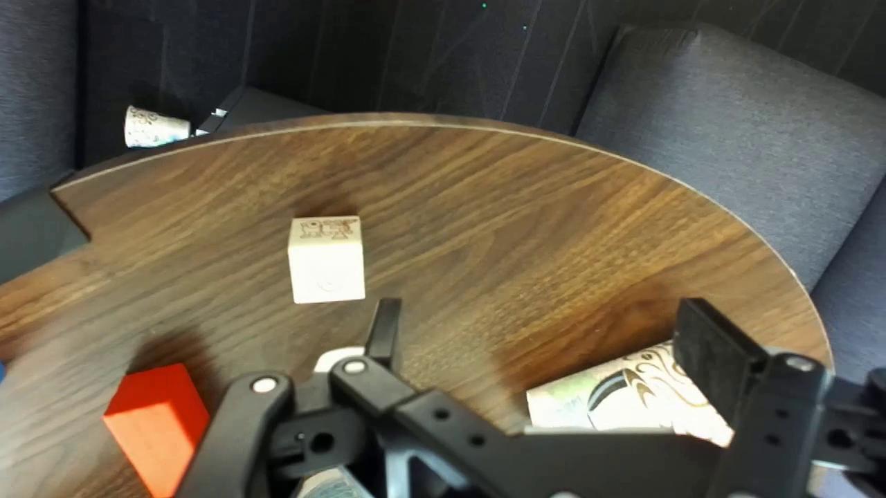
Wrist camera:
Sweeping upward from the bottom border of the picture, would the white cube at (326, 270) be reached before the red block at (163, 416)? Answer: no
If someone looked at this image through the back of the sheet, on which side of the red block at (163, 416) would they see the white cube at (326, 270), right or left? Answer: left
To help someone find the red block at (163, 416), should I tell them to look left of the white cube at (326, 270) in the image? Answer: yes
